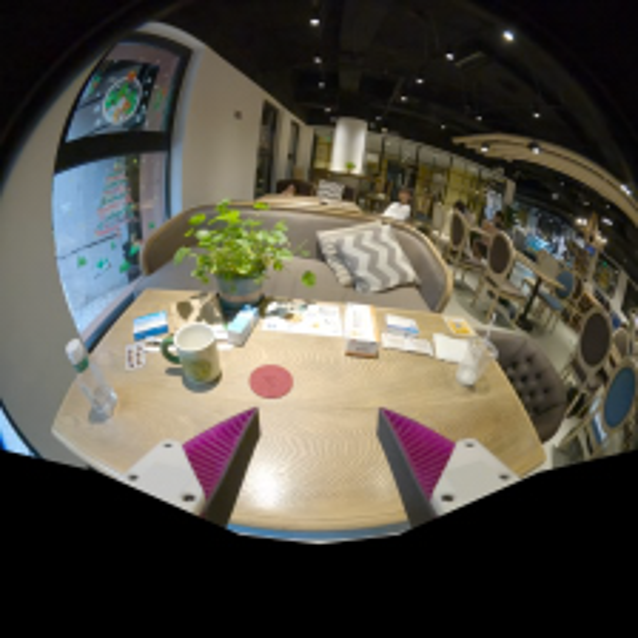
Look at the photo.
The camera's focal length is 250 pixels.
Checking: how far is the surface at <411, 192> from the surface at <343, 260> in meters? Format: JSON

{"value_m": 2.16}

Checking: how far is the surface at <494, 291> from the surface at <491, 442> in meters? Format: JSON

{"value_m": 2.32}

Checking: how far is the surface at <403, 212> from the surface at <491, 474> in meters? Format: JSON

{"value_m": 3.18}

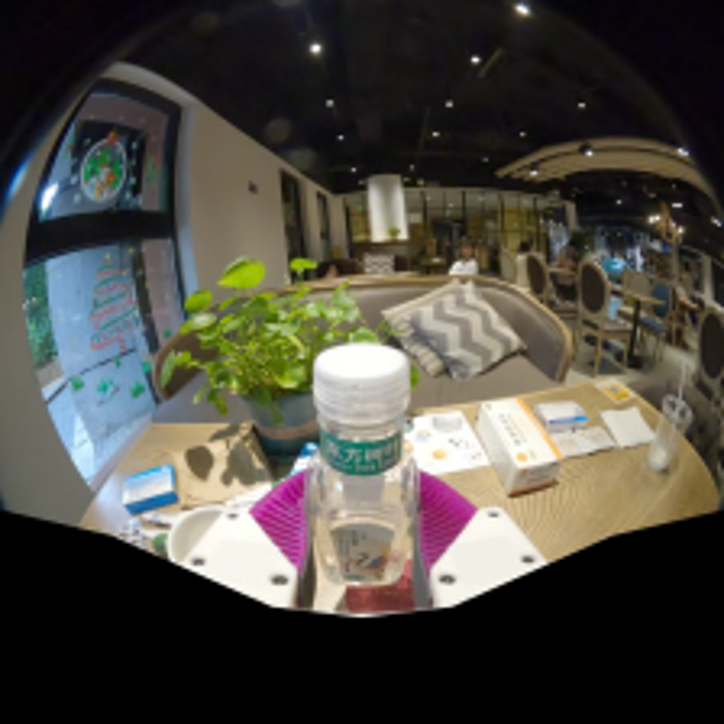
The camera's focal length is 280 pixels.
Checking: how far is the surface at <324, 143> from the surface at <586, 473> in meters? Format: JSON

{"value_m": 4.83}

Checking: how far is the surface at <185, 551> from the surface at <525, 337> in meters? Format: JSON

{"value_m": 1.35}

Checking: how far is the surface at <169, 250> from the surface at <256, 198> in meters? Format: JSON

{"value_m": 1.37}

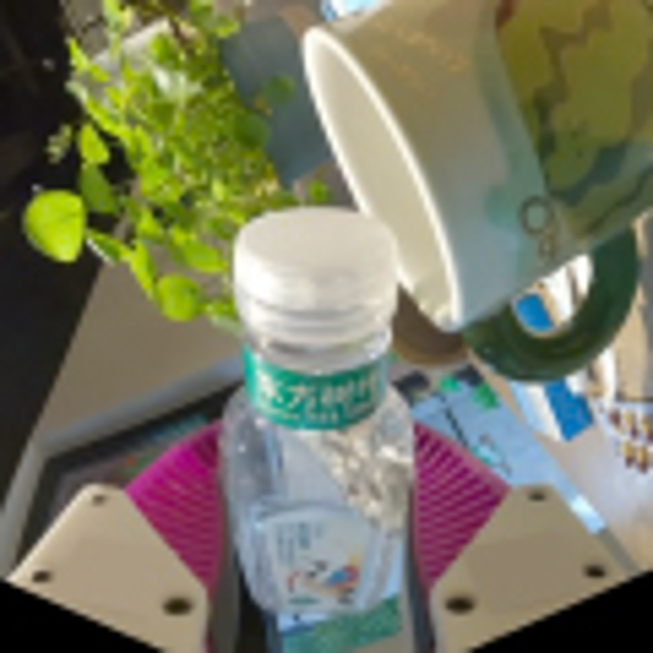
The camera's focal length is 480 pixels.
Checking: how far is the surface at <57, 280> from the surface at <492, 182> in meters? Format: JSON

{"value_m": 3.97}

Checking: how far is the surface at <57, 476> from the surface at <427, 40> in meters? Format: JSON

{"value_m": 2.22}

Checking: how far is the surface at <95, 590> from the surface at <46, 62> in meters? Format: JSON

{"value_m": 5.62}

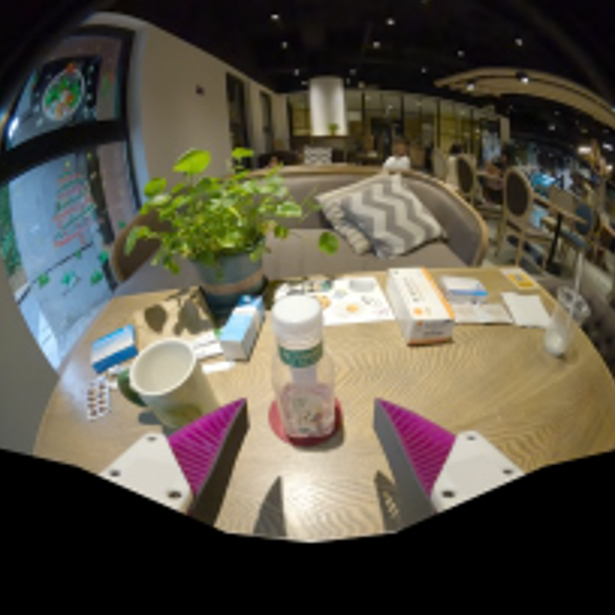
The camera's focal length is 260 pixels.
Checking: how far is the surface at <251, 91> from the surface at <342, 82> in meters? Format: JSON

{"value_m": 1.71}

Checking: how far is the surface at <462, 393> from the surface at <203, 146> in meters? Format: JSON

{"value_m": 2.79}

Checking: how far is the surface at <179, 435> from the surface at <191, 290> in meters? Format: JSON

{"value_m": 0.51}

